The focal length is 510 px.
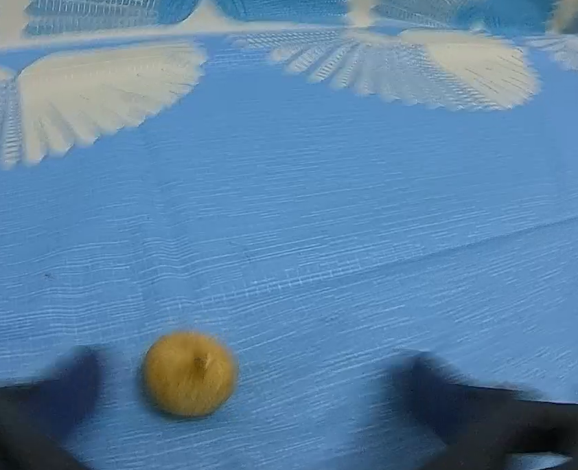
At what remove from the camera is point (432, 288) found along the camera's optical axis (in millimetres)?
188

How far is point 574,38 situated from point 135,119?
0.536 m

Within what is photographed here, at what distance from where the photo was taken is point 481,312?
0.180 metres

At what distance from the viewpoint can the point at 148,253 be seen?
0.613 feet

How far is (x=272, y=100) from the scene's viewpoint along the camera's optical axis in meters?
0.297

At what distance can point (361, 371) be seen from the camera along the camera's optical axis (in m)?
0.156

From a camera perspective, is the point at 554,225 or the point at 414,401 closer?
the point at 414,401

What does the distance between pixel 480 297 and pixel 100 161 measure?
17.9 cm

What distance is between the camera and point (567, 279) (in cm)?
19.9

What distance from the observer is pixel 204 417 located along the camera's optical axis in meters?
0.137

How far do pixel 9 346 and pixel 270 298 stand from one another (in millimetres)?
90

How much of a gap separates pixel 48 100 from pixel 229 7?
0.181 m

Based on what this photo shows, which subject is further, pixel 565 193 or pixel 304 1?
pixel 304 1

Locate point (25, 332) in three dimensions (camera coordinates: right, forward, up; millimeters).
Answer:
(-86, 151, -32)

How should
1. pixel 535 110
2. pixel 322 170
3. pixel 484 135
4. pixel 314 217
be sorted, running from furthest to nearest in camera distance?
pixel 535 110 > pixel 484 135 > pixel 322 170 > pixel 314 217

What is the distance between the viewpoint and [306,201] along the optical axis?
222 millimetres

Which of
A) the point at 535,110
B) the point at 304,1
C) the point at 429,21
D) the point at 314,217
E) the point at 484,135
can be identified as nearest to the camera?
the point at 314,217

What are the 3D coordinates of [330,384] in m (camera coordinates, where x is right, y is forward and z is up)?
(0.013, 0.151, -0.045)

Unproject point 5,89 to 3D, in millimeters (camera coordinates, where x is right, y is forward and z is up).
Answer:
(-182, 286, 95)

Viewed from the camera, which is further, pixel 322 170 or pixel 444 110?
pixel 444 110

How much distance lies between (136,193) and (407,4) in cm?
36.3

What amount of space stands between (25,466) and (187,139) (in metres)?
0.209

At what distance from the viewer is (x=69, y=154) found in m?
0.235
